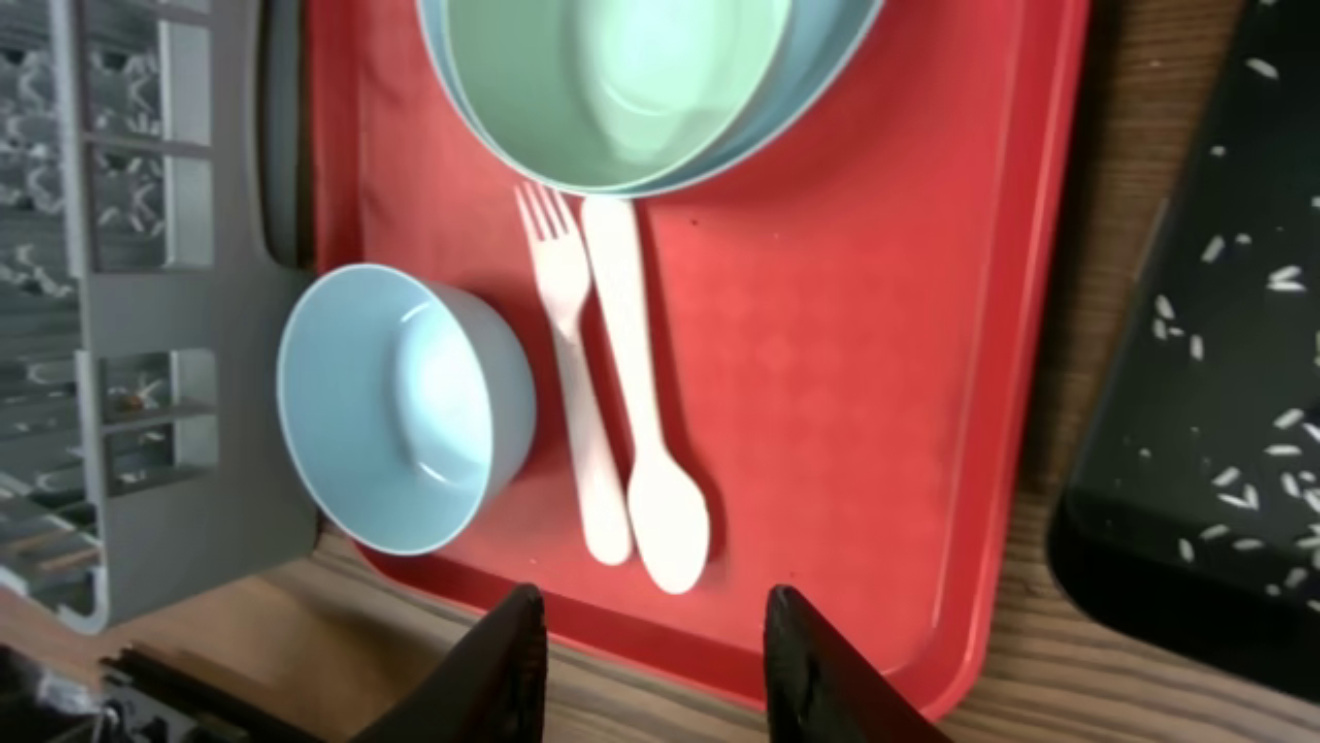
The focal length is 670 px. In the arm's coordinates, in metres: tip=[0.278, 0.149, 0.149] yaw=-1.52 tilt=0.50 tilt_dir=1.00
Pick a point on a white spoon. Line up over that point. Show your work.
White spoon: pixel (667, 502)
Going straight down, the gripper lands at: (833, 411)
Gap right in the picture ≈ -0.060 m
Gap up in the picture ≈ -0.040 m
Picture right, in the arm's axes = (cos(yaw), sin(yaw)) = (cos(-1.52), sin(-1.52)) = (0.051, -0.999)
Picture up, in the arm's axes = (-sin(yaw), cos(yaw)) = (0.999, 0.051)
Move = gap right × picture right + gap up × picture up = -0.060 × (0.051, -0.999) + (-0.040) × (0.999, 0.051) = (-0.043, 0.058) m
Target = tip + move = (0.278, 0.149) + (-0.043, 0.058) = (0.235, 0.207) m
Length of the move = √((-0.043)² + 0.058²) = 0.072 m
Already lined up (within 0.02 m)? 0.072 ≥ 0.02, so no
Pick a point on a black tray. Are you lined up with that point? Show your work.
Black tray: pixel (1203, 597)
Going straight down, the gripper lands at: (833, 411)
Gap right in the picture ≈ 0.110 m
Gap up in the picture ≈ -0.044 m
Picture right, in the arm's axes = (cos(yaw), sin(yaw)) = (cos(-1.52), sin(-1.52)) = (0.051, -0.999)
Picture up, in the arm's axes = (-sin(yaw), cos(yaw)) = (0.999, 0.051)
Move = gap right × picture right + gap up × picture up = 0.110 × (0.051, -0.999) + (-0.044) × (0.999, 0.051) = (-0.038, -0.112) m
Target = tip + move = (0.278, 0.149) + (-0.038, -0.112) = (0.240, 0.037) m
Length of the move = √((-0.038)² + (-0.112)²) = 0.118 m
Lined up (within 0.02 m)? 0.118 ≥ 0.02, so no
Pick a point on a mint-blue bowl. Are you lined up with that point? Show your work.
Mint-blue bowl: pixel (405, 393)
Going straight down, the gripper lands at: (833, 411)
Gap right in the picture ≈ -0.202 m
Gap up in the picture ≈ -0.010 m (measured in the arm's xy plane; from this camera angle, the point appears above the landing spot)
Picture right, in the arm's axes = (cos(yaw), sin(yaw)) = (cos(-1.52), sin(-1.52)) = (0.051, -0.999)
Picture up, in the arm's axes = (-sin(yaw), cos(yaw)) = (0.999, 0.051)
Move = gap right × picture right + gap up × picture up = -0.202 × (0.051, -0.999) + (-0.010) × (0.999, 0.051) = (-0.020, 0.201) m
Target = tip + move = (0.278, 0.149) + (-0.020, 0.201) = (0.258, 0.350) m
Length of the move = √((-0.020)² + 0.201²) = 0.202 m
Lined up (within 0.02 m)? 0.202 ≥ 0.02, so no
